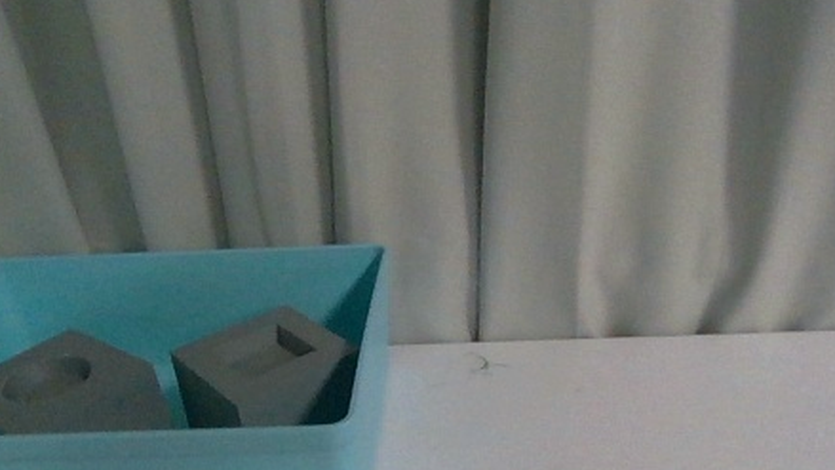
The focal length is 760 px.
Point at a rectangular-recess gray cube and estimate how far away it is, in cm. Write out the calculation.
Position in the image: (263, 372)
Opposite edges: (184, 407), (347, 343)
Apparent span = √((347 - 184)² + (407 - 343)²) = 175 px
True span ≈ 12.0 cm
Depth = focal length × true span / apparent span = 760 × 12.0 / 175 = 52.1 cm
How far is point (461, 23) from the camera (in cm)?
51.4
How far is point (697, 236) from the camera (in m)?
0.60
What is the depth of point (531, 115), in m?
0.53
